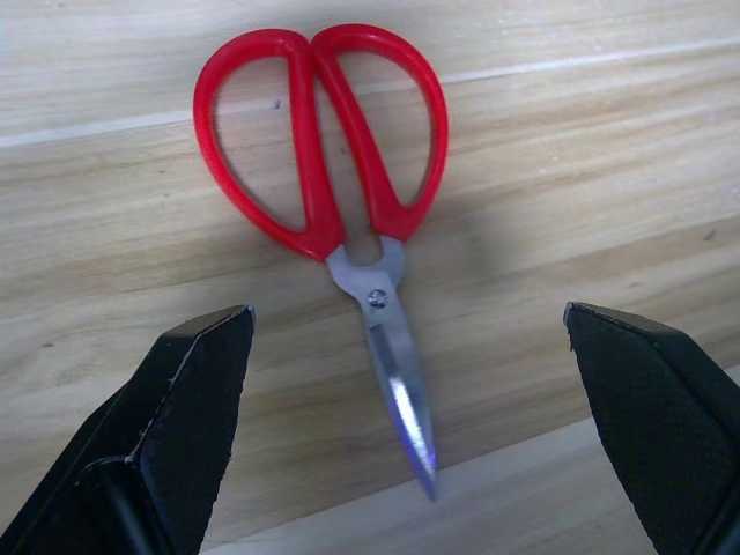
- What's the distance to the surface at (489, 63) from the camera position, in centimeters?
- ~18.3 cm
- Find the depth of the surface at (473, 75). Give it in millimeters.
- ~180 mm
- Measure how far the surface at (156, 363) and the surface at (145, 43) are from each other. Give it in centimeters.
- ~13.9 cm
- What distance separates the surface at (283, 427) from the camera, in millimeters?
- ~140 mm
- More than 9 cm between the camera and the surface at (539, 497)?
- yes
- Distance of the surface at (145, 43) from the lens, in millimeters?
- ~159 mm
